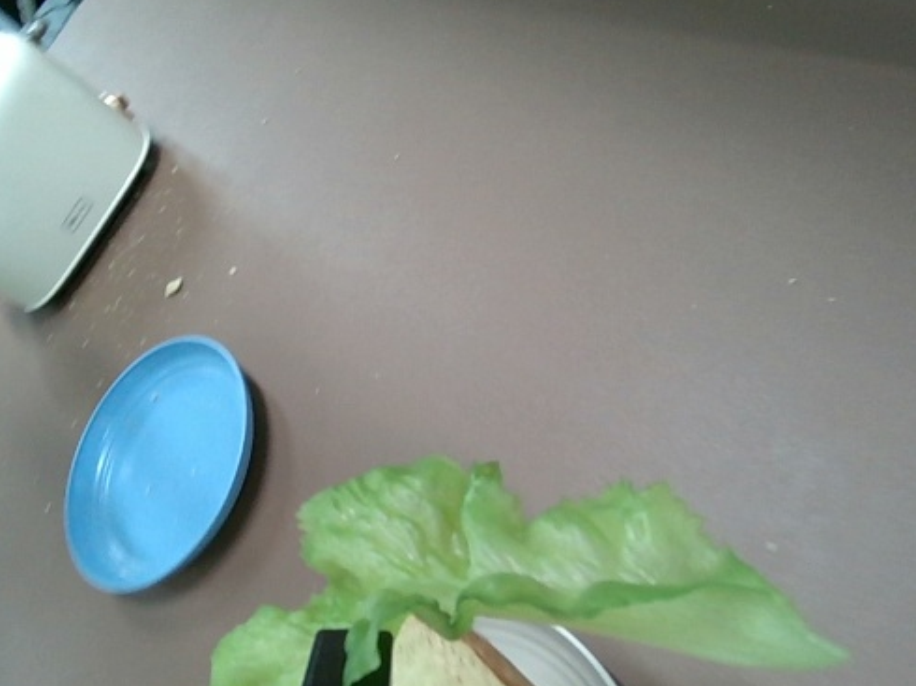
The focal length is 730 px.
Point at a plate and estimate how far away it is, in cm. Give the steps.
Position in the image: (161, 460)
Edges: (98, 588), (220, 343)
Span in the image = √((220 - 98)² + (588 - 343)²) = 274 px
Physical span ≈ 19.7 cm
Depth = focal length · physical span / span in the image = 730 · 19.7 / 274 = 52.5 cm
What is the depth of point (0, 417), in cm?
73.1
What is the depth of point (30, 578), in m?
0.603
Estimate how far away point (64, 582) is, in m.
0.577
